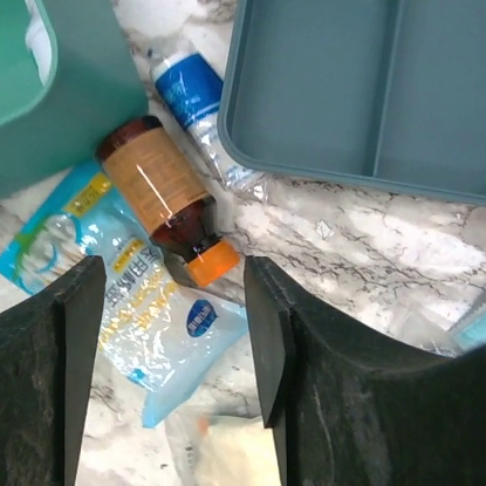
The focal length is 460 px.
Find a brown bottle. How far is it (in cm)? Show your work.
Position in the image: (139, 157)
Endpoints: (120, 127), (220, 275)
Size in pixels = √((220 − 120)² + (275 − 127)²) = 179 px
Actual size ≈ 9.7 cm
Depth = focal length × actual size ÷ size in pixels = 460 × 9.7 ÷ 179 = 24.9 cm
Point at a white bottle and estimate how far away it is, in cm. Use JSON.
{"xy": [38, 40], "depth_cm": 26.1}
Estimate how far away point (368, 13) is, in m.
0.244
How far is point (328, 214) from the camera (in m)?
0.269
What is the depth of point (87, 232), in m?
0.282
